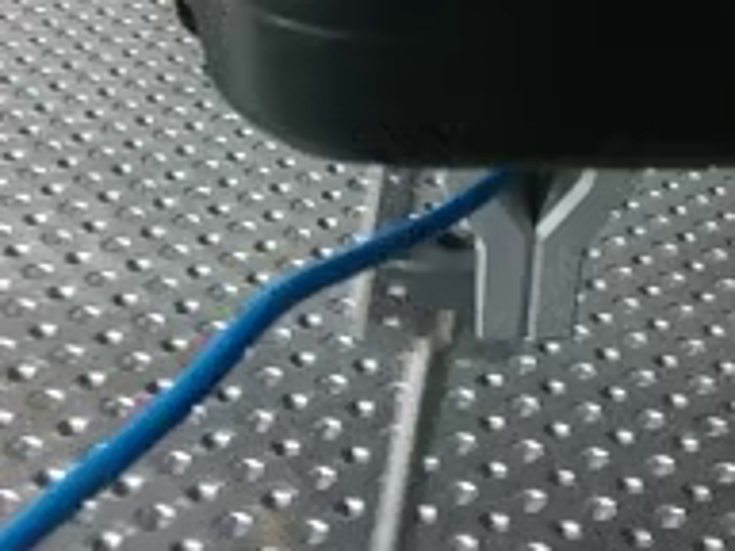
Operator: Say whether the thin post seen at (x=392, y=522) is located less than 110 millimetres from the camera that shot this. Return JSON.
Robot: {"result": false}
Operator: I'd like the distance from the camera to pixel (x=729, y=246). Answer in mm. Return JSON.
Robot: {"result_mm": 448}
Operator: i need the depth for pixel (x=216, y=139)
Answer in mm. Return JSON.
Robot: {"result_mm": 478}
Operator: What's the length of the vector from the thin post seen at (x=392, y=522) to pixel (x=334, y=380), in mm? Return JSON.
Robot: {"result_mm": 121}
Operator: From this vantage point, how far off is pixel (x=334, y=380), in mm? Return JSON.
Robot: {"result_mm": 363}
